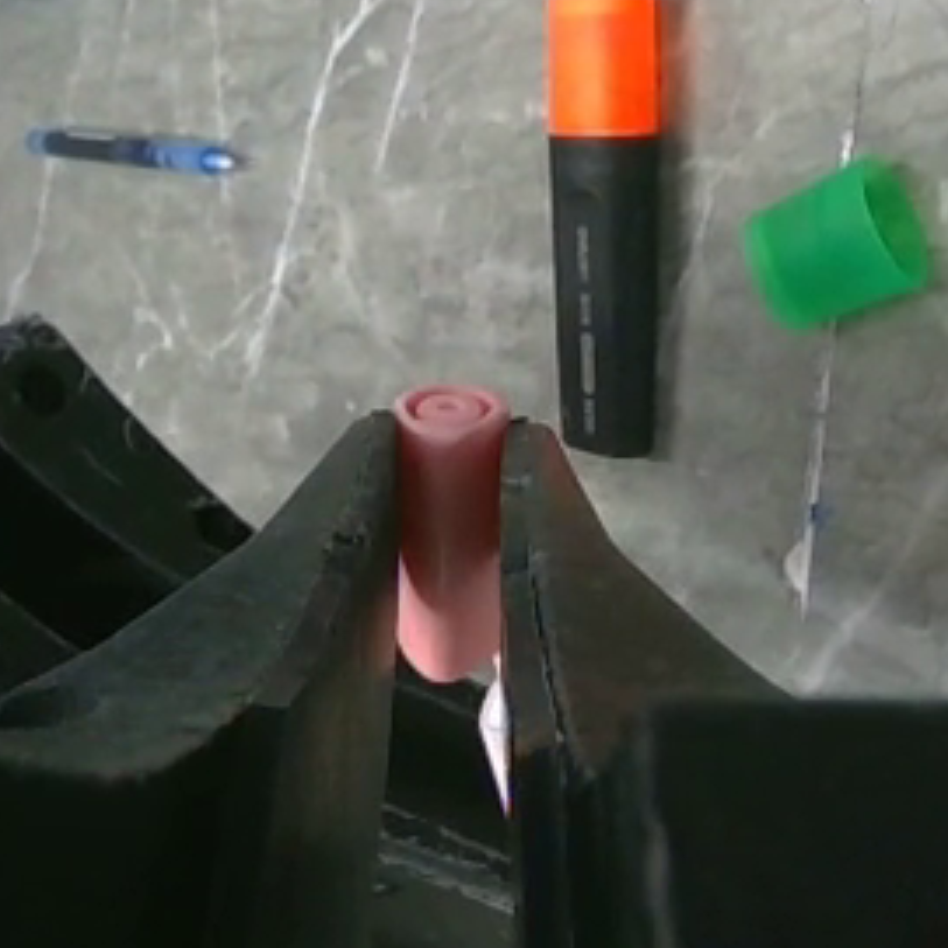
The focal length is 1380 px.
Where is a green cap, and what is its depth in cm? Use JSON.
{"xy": [834, 250], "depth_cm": 26.5}
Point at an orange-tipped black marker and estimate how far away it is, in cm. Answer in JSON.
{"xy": [606, 127], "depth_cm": 29.9}
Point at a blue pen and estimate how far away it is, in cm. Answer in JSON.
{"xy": [197, 155], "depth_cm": 42.1}
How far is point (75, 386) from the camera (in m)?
0.20
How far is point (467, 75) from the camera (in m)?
0.35
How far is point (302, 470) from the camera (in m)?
0.41
